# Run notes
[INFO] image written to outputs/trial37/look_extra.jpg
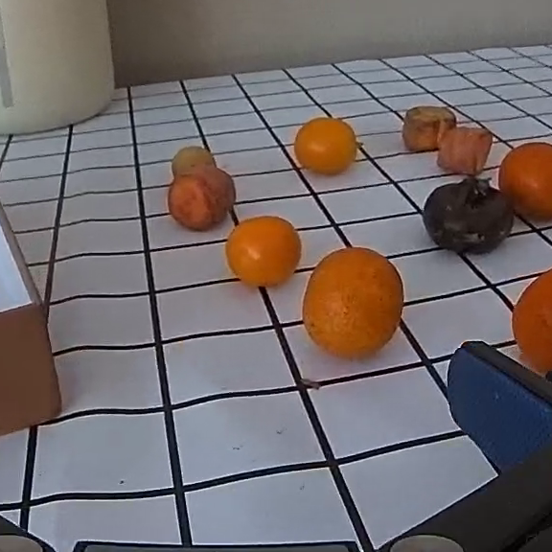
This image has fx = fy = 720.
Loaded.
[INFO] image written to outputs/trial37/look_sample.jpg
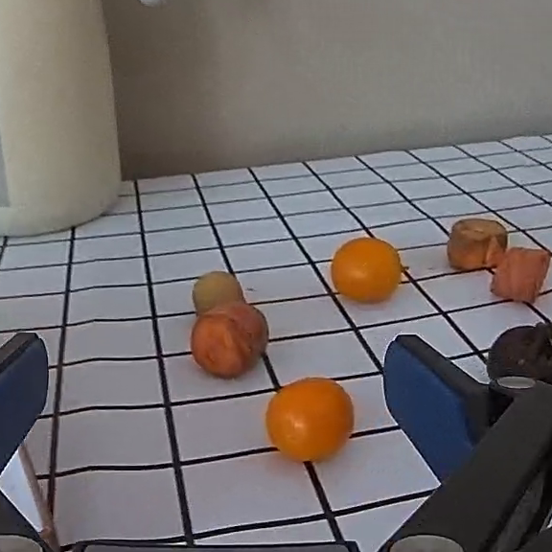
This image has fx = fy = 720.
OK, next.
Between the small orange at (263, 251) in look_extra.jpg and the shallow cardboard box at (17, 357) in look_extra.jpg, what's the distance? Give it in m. Approximately 0.116 m.
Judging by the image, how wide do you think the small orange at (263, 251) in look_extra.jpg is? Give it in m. Close to 0.032 m.
